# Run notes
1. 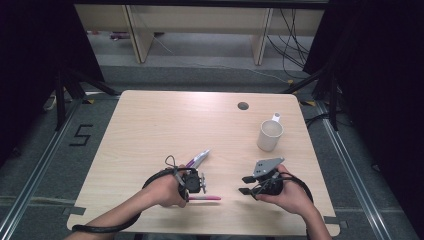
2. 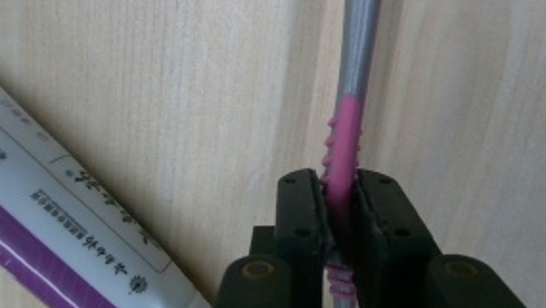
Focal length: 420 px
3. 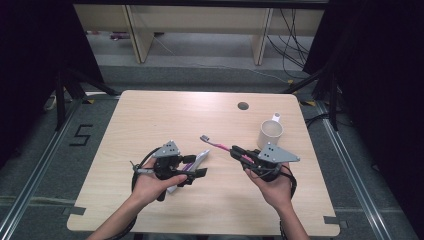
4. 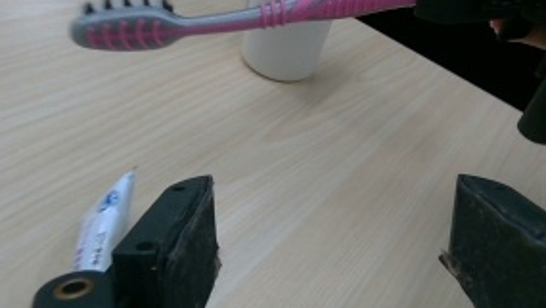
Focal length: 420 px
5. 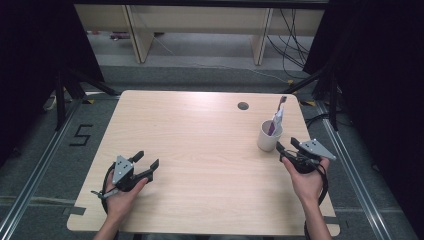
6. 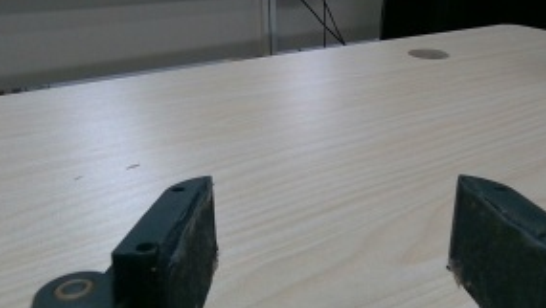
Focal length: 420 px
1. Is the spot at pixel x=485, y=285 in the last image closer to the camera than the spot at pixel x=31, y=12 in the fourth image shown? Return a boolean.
true
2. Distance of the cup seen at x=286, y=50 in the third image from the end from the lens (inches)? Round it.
14 inches
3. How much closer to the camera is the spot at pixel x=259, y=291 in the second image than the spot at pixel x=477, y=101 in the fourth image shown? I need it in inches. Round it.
15 inches
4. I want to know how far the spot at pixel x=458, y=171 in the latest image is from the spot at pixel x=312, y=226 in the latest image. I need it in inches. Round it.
4 inches
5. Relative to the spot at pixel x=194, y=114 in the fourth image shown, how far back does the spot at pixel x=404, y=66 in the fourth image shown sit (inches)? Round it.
6 inches
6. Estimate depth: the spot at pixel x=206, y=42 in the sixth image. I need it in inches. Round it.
63 inches
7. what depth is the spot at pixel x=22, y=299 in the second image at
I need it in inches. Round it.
6 inches
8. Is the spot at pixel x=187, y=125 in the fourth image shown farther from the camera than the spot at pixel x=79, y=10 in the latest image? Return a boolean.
false
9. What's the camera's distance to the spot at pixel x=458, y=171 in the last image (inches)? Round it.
10 inches
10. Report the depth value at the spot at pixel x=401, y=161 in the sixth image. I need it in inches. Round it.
10 inches
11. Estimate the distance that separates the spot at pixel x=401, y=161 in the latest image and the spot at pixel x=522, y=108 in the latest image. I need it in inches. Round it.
6 inches
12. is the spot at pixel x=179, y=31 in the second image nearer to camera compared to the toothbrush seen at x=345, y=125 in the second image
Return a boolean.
false
